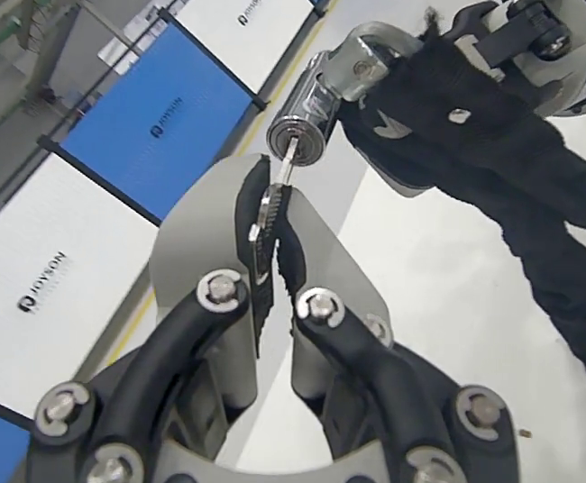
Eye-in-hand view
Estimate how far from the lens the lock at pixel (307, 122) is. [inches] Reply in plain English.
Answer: The z-distance from the camera to the lock at pixel (307, 122) is 5.4 in.
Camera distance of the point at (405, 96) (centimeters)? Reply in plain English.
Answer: The z-distance from the camera to the point at (405, 96) is 13.7 cm.
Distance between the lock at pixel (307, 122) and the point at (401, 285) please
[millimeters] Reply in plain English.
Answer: The estimated distance from the point at (401, 285) to the lock at pixel (307, 122) is 400 mm.
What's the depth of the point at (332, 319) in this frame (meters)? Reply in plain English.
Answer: The range from the camera to the point at (332, 319) is 0.089 m.
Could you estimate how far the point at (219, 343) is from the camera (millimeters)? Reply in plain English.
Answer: The range from the camera to the point at (219, 343) is 88 mm.
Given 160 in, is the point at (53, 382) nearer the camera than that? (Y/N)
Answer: Y
